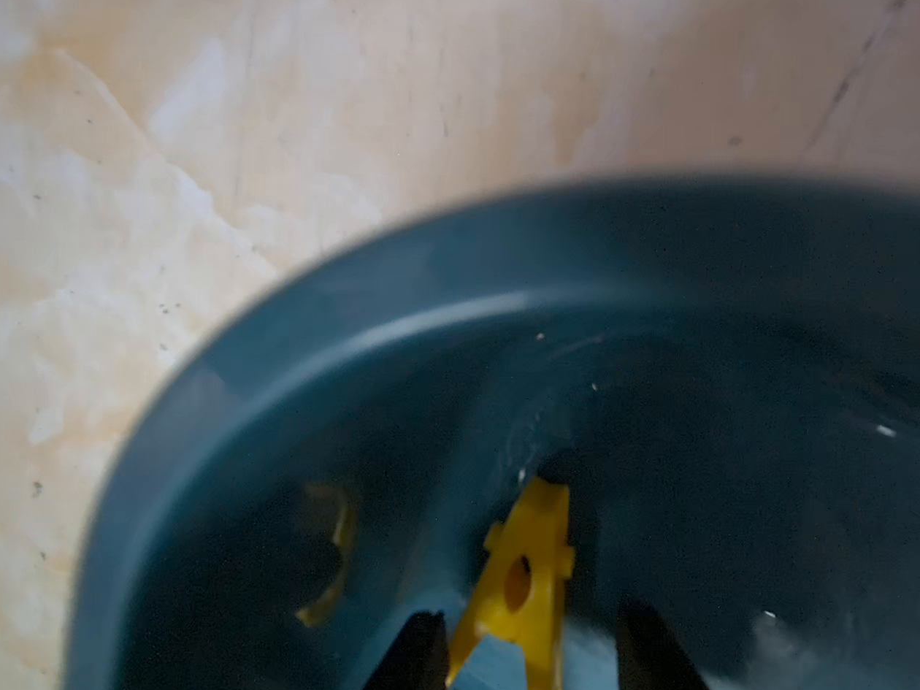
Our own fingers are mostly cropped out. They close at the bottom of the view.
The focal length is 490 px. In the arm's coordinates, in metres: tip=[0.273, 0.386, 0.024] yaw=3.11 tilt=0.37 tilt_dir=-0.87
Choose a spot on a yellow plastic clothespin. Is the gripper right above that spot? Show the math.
Yellow plastic clothespin: pixel (515, 603)
Going straight down, the gripper lands at: (528, 650)
Offset right in the picture ≈ -0.001 m
Offset up in the picture ≈ 0.010 m
Picture right, in the arm's axes = (cos(yaw), sin(yaw)) = (cos(3.11), sin(3.11)) = (-1.000, 0.032)
Picture up, in the arm's axes = (-sin(yaw), cos(yaw)) = (-0.032, -1.000)
Move = offset right × picture right + offset up × picture up = -0.001 × (-1.000, 0.032) + 0.010 × (-0.032, -1.000) = (0.001, -0.010) m
Target = tip + move = (0.273, 0.386) + (0.001, -0.010) = (0.274, 0.376) m
Distance to move = √(0.001² + (-0.010)²) = 0.010 m
Lined up (within 0.02 m)? 0.010 < 0.02, so yes
